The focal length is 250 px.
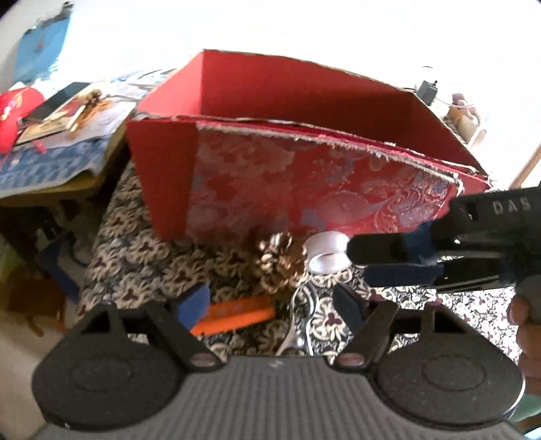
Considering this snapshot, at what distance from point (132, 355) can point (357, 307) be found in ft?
0.28

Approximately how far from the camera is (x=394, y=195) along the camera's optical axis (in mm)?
173

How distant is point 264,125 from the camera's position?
0.14 m

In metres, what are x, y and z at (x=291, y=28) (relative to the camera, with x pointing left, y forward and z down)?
(-0.034, 0.506, -0.506)

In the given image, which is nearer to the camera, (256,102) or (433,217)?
(433,217)

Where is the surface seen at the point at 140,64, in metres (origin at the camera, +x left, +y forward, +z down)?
(0.379, 0.511, -0.440)

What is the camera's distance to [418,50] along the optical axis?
1.754ft

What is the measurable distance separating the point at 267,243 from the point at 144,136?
11.9 cm

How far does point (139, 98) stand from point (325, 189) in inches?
16.74

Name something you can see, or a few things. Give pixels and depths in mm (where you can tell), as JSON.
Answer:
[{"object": "pine cone", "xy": [280, 260], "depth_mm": 186}, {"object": "clear tape roll", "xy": [328, 259]}, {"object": "low side table", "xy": [50, 176]}, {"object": "open red box", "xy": [304, 189], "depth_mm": 171}]

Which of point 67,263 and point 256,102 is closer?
point 256,102

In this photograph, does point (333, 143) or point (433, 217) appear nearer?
point (333, 143)

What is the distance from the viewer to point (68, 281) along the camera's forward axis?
1.768 ft

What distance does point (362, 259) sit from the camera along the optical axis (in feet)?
0.46

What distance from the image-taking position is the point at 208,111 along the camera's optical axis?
0.30 meters

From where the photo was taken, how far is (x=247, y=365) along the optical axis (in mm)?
58

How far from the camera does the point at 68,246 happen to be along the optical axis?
536 millimetres

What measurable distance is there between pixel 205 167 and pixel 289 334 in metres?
0.13
